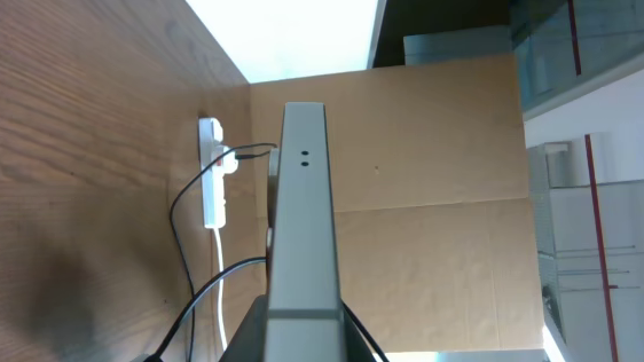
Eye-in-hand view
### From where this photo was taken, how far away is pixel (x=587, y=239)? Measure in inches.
136.8 in.

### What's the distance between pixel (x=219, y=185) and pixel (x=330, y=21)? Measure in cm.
43.3 cm.

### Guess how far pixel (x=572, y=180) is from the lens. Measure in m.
3.489 m.

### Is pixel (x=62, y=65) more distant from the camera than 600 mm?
No.

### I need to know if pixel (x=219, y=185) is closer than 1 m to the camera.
Yes.

